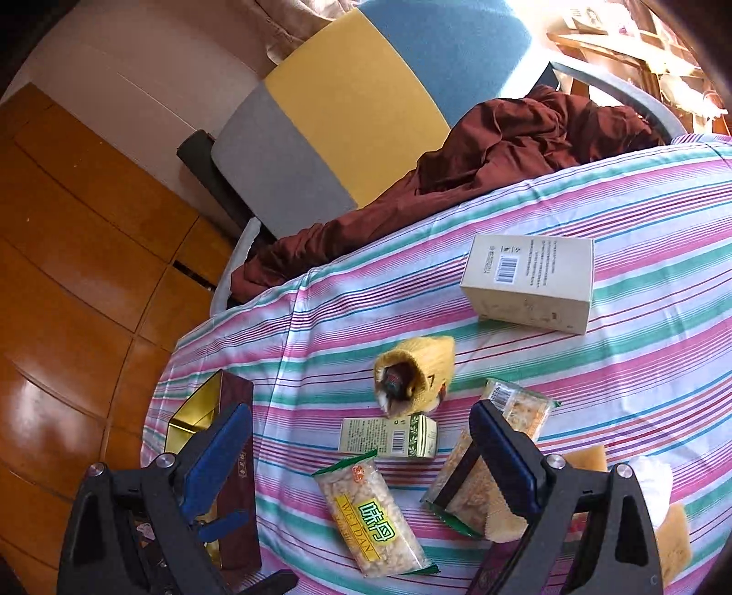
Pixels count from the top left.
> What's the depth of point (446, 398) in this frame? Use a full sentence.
Measured from the camera, point (446, 398) is 19.7 cm away.
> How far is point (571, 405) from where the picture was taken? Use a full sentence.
Point (571, 405) sits 13.8 cm from the camera.
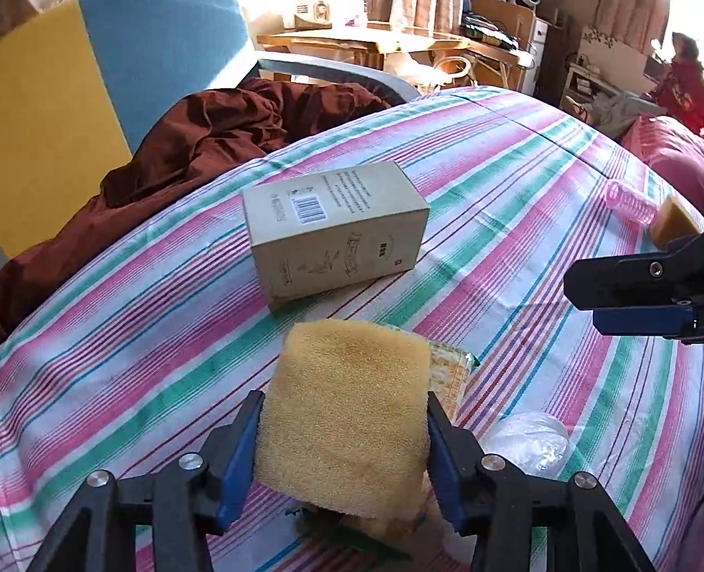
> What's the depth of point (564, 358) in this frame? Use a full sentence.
Measured from the camera, point (564, 358) is 17.0 cm away.
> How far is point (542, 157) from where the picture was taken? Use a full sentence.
Point (542, 157) sits 33.2 cm from the camera.
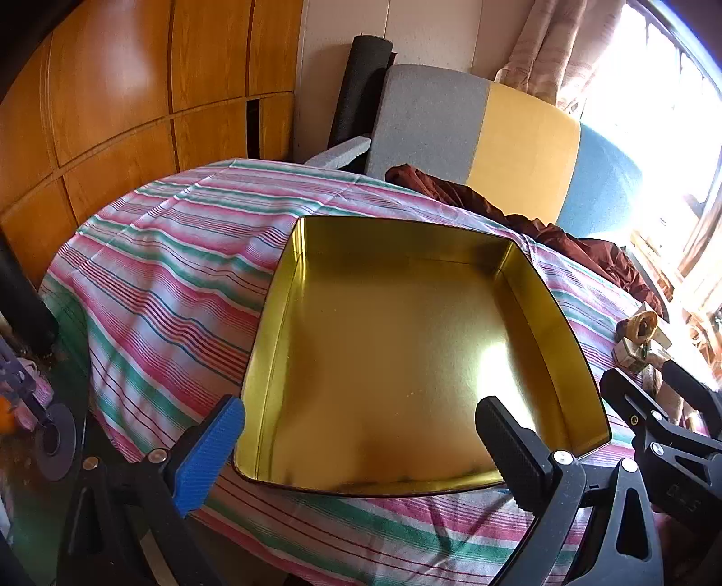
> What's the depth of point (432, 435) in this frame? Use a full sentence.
Measured from the camera, point (432, 435) is 19.7 cm away.
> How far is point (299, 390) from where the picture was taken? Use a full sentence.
Point (299, 390) sits 21.4 cm from the camera.
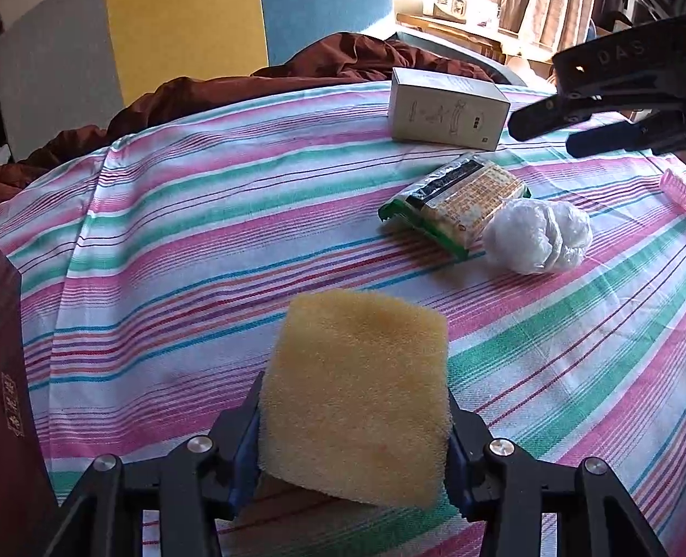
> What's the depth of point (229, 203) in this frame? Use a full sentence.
Measured from the camera, point (229, 203) is 20.1 cm away.
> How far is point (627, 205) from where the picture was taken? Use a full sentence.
Point (627, 205) sits 23.3 cm from the camera.
